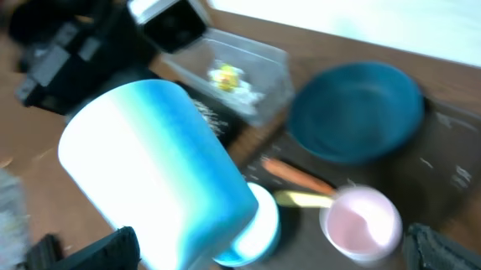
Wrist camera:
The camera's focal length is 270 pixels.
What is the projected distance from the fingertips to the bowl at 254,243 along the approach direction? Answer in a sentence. Counting only the direction the gripper points, the bowl at 254,243 is ahead of the jaw tips by 21.7 centimetres.
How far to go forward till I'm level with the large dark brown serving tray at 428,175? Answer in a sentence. Measured along the approach axis, the fingertips are short of the large dark brown serving tray at 428,175 by 25.4 centimetres.
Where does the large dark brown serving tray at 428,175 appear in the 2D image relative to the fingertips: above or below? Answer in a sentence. The large dark brown serving tray at 428,175 appears above the fingertips in the 2D image.
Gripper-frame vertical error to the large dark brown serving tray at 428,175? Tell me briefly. It's 11.6 centimetres down in the gripper's frame.
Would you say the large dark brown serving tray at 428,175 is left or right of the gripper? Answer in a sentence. The side of the gripper that the large dark brown serving tray at 428,175 is on is the right.
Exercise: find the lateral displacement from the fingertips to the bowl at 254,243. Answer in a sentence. Measured left/right from the fingertips, the bowl at 254,243 sits 1.7 centimetres to the left.
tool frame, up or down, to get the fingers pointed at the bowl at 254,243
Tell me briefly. Shift down.
